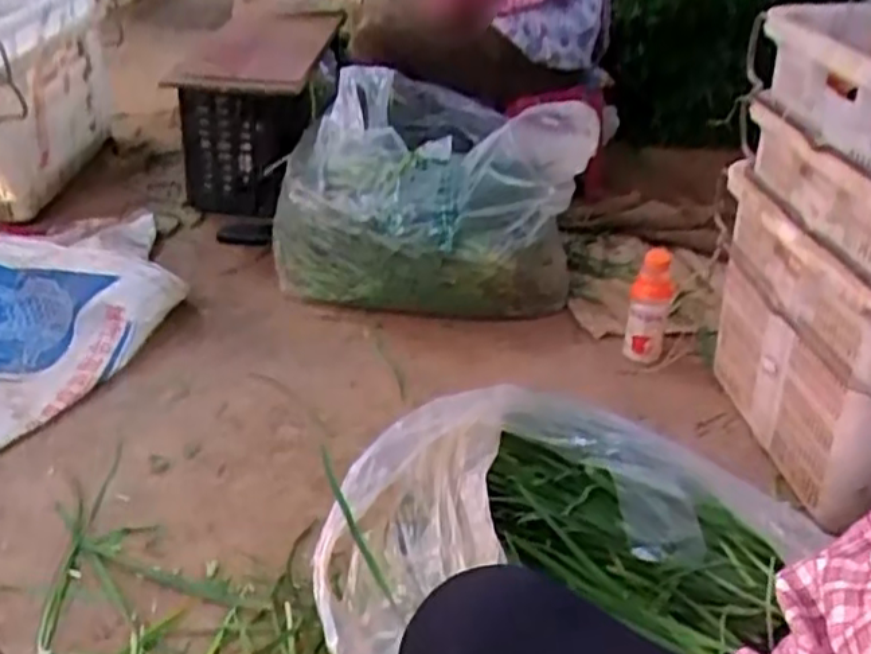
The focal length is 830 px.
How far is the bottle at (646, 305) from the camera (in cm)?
139.7
